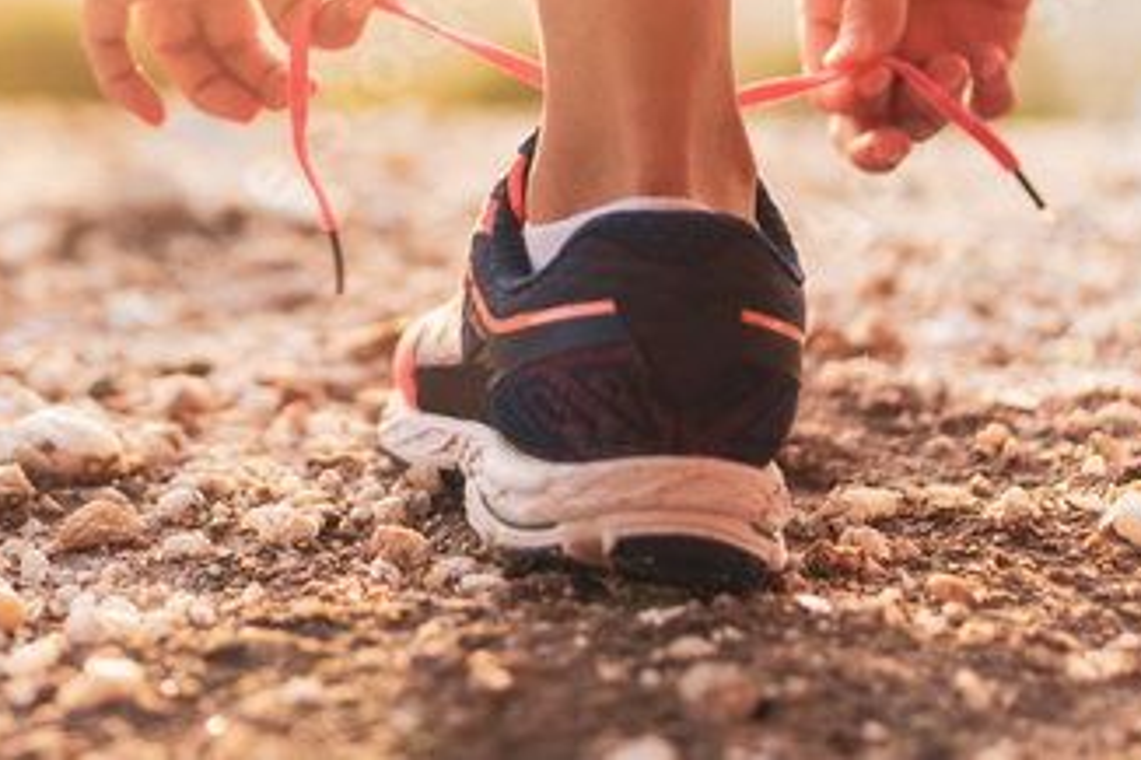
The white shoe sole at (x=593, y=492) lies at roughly 54.5cm from the camera.
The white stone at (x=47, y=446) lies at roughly 64.3cm from the camera.
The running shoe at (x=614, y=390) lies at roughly 54.6cm from the camera.
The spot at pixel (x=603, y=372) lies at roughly 54.7cm from the camera.
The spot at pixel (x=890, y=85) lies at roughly 66.2cm from the camera.
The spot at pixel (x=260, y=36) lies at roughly 70.3cm from the camera.
